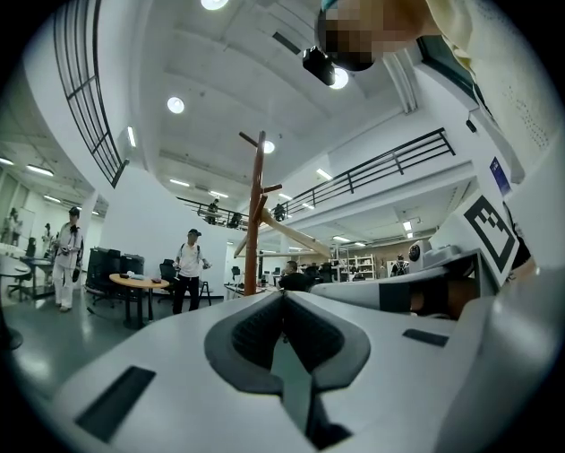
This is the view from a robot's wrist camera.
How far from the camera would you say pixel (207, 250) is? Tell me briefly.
In camera coordinates, pixel (207, 250) has a depth of 13.9 feet.
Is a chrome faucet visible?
Nope.
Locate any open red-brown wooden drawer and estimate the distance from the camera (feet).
I can't spot any open red-brown wooden drawer.
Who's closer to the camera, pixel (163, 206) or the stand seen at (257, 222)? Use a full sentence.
Pixel (163, 206) and the stand seen at (257, 222) differ in depth, and the closer of them is the stand seen at (257, 222).
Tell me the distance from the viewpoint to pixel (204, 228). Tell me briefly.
Measured from the camera, pixel (204, 228) is 14.4 feet away.
